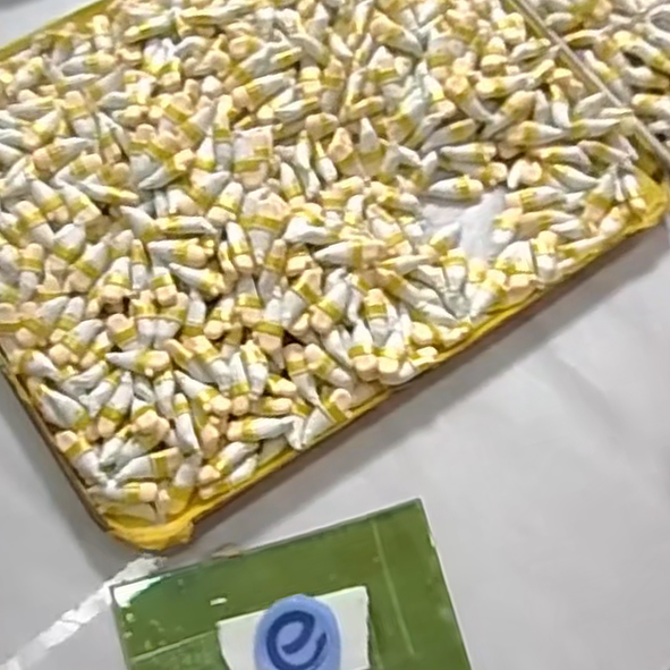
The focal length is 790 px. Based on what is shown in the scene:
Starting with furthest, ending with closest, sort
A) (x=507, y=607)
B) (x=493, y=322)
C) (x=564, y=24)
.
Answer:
(x=564, y=24), (x=493, y=322), (x=507, y=607)

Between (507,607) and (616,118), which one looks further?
(616,118)

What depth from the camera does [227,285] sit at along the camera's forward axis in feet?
0.89

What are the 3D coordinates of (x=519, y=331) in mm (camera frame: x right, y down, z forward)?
(68, -1, 299)

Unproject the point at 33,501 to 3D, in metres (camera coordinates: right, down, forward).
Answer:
(-0.102, 0.056, 0.261)

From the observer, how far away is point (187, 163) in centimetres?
27.8

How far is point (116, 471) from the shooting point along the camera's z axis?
25.5 cm

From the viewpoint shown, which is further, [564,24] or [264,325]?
[564,24]

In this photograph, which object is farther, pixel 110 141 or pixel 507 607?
pixel 110 141

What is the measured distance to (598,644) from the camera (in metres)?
0.26

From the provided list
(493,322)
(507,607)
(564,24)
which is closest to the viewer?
(507,607)

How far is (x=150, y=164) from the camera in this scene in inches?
11.09

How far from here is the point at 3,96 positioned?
0.30 m

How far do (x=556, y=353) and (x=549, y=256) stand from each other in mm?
35

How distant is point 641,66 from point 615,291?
9.2 centimetres

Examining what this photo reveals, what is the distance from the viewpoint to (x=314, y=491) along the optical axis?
0.891 feet

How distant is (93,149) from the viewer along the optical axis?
0.960 feet

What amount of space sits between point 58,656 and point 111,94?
20.0 centimetres

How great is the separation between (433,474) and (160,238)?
0.413 feet

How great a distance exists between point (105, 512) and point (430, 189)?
6.61 inches

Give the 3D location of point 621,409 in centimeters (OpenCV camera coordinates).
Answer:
(10.1, 2.7, 28.8)

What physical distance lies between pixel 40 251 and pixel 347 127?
124 millimetres

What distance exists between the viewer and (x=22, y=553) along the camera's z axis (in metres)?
0.26
